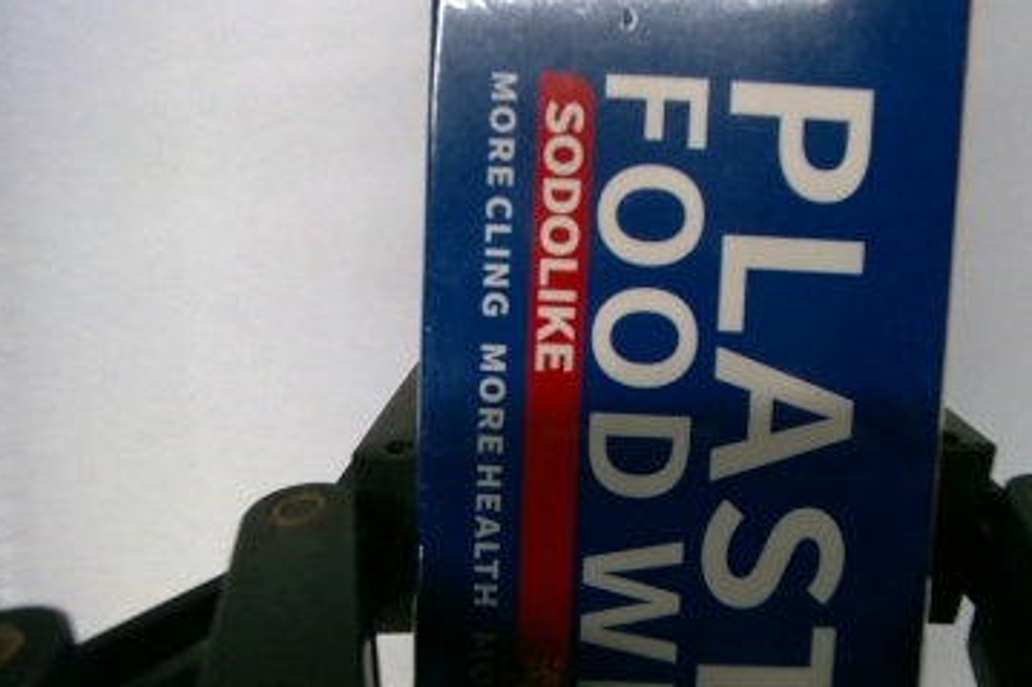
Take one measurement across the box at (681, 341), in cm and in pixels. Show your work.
True span ≈ 5.4 cm
Edge pixels: (424, 338), (944, 345)
Span in pixels = √((944 − 424)² + (345 − 338)²) = 520 px
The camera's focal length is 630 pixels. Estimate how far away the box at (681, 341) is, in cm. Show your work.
Distance = focal length × true span / span in pixels = 630 × 5.4 / 520 = 6.5 cm
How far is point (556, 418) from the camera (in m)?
0.07
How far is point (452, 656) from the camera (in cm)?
6.7
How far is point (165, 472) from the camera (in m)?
0.19
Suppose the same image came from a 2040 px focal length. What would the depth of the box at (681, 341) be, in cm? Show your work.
Distance = focal length × true span / span in pixels = 2040 × 5.4 / 520 = 21.2 cm
